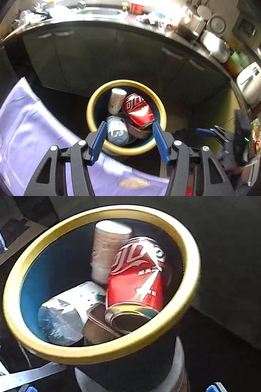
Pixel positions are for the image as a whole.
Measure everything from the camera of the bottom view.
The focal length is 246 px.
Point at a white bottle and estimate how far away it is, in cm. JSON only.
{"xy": [106, 249], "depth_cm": 31.2}
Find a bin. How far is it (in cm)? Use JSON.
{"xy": [82, 355], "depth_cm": 20.9}
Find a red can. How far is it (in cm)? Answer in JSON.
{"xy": [139, 276], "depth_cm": 26.7}
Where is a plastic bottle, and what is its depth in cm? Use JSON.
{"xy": [69, 309], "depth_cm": 29.5}
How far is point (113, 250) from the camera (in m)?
0.309
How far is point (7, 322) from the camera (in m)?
0.250
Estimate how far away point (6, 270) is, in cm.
144.1
